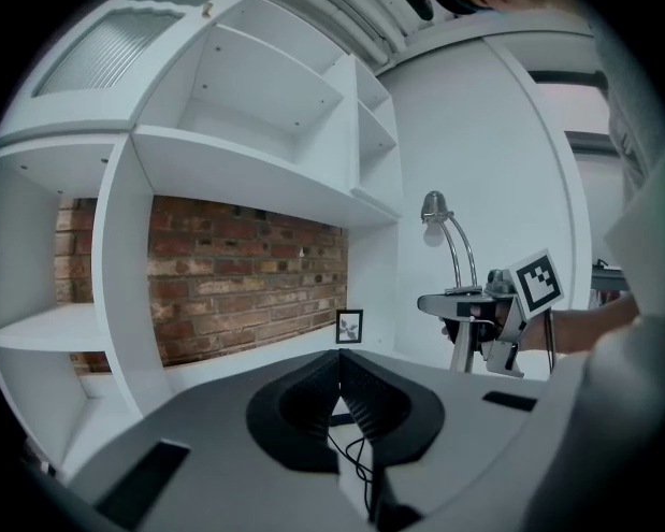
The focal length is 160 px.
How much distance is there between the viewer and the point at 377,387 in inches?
2.58

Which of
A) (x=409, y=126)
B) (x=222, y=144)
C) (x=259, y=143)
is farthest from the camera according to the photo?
(x=409, y=126)

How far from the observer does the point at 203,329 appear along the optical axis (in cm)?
38.6

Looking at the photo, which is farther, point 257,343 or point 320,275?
point 320,275

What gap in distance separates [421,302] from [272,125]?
0.665 m

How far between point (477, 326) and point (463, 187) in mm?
752

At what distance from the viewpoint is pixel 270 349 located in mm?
475

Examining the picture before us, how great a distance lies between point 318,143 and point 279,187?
0.773ft

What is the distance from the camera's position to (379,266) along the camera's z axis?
61.9 centimetres

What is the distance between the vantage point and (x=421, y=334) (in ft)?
2.387

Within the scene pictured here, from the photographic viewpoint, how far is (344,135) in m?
0.352

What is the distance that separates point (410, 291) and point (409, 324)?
0.166m

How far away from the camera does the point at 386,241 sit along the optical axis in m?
0.597

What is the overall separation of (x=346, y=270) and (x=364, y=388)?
2.462 feet

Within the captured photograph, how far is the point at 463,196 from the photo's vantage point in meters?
0.607

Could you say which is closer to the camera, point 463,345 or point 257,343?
point 463,345

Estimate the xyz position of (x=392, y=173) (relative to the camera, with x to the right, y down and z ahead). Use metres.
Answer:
(0.229, -0.354, 0.551)

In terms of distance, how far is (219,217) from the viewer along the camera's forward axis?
0.416m

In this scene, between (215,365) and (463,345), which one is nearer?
(463,345)

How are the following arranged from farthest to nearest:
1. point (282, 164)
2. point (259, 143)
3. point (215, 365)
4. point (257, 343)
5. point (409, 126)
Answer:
1. point (409, 126)
2. point (257, 343)
3. point (259, 143)
4. point (215, 365)
5. point (282, 164)

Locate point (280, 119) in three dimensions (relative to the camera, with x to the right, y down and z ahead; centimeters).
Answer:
(-17.1, -48.4, 41.8)

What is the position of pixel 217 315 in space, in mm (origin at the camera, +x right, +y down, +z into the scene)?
(-345, 148, 418)

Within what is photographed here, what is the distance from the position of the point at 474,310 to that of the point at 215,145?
40.2cm
